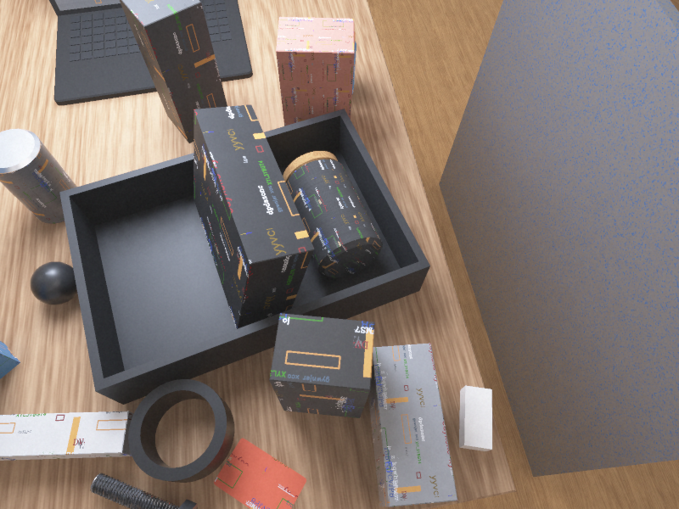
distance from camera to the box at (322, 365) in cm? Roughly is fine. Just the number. 42
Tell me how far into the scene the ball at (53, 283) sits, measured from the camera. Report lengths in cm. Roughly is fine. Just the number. 57
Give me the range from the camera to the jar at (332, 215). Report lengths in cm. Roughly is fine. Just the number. 57
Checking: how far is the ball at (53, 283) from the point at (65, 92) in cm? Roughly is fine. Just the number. 36
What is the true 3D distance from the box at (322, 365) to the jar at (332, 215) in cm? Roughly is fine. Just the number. 21
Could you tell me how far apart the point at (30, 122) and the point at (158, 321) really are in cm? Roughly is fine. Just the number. 41
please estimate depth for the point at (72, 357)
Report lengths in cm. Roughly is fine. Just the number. 58
